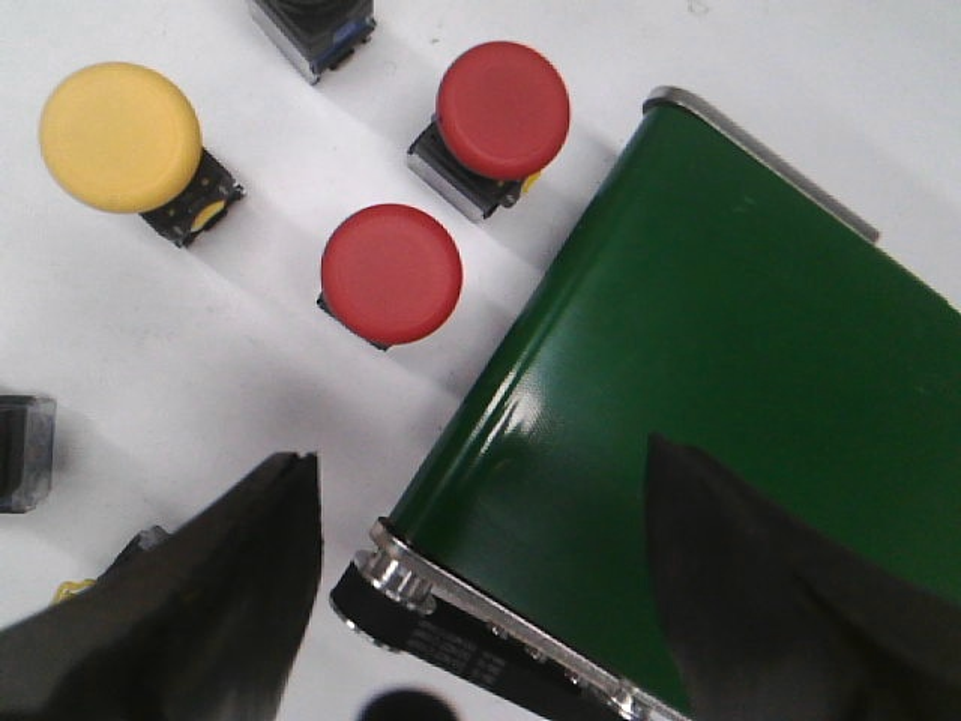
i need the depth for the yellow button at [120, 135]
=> Approximately 18.9 centimeters.
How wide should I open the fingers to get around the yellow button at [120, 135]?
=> I'd say 3.6 centimeters.
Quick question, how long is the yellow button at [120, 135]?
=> Around 5.6 centimeters long.
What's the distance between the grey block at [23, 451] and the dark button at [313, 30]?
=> Close to 15.8 centimeters.
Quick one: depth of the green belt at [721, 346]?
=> Approximately 22.4 centimeters.
